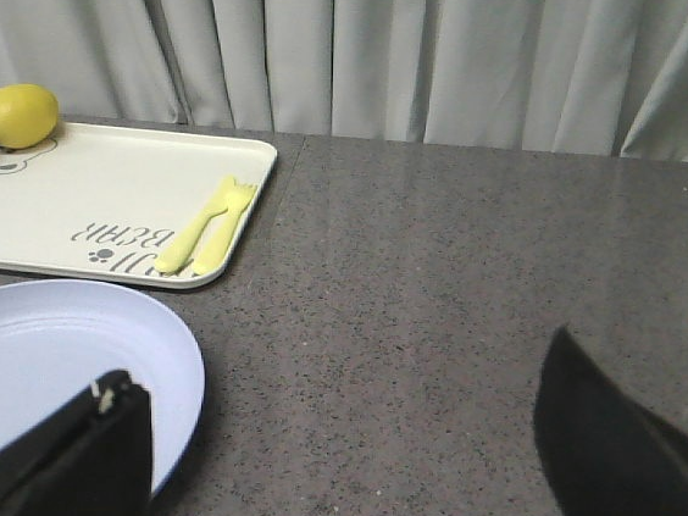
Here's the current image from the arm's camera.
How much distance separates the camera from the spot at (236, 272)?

Approx. 49.4cm.

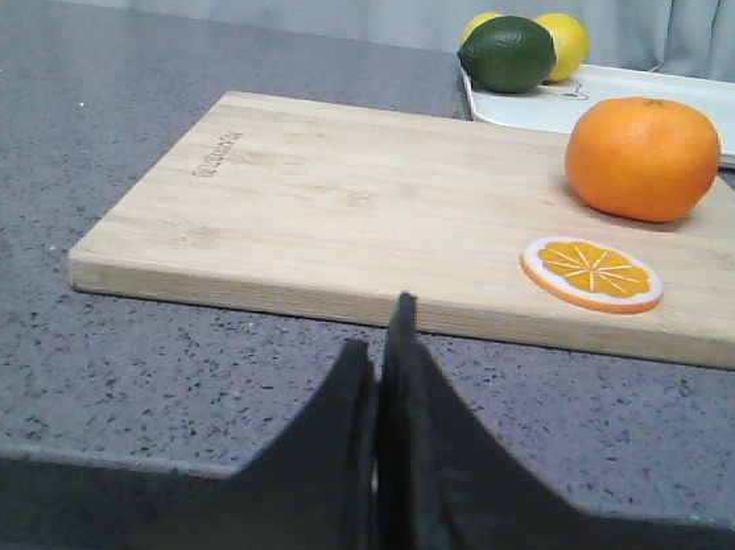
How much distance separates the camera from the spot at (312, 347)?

Approx. 24.2cm.

